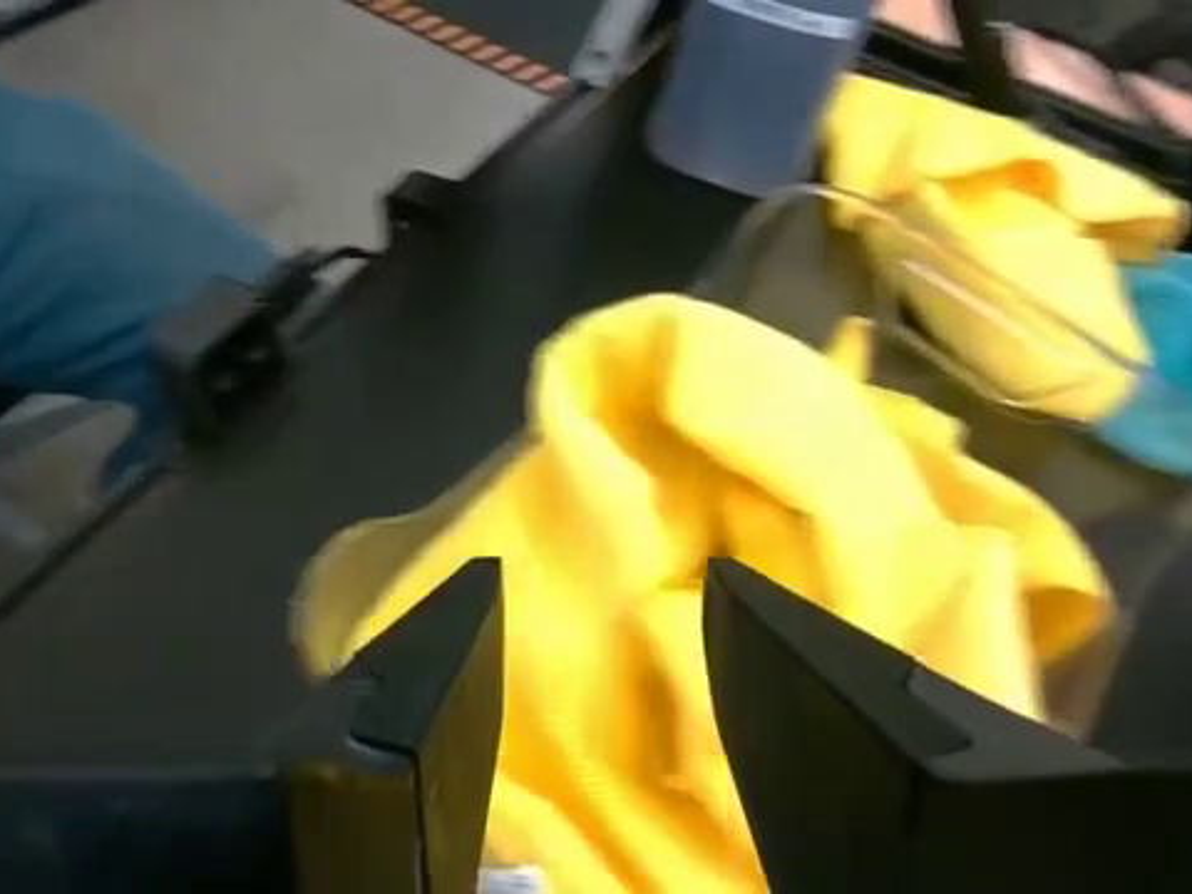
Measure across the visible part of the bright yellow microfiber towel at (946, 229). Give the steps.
Actual size ≈ 16.5 cm
Opposite edges: (828, 175), (1131, 313)
Apparent size = √((1131 − 828)² + (313 − 175)²) = 333 px
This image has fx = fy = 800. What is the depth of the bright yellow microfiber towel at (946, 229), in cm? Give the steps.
Distance from the camera = focal length × actual size / apparent size = 800 × 16.5 / 333 = 39.6 cm
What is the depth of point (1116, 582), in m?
0.341
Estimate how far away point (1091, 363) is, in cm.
36.5
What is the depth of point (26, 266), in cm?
61.4
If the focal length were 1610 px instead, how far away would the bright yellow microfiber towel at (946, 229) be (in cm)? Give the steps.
Distance from the camera = focal length × actual size / apparent size = 1610 × 16.5 / 333 = 79.8 cm
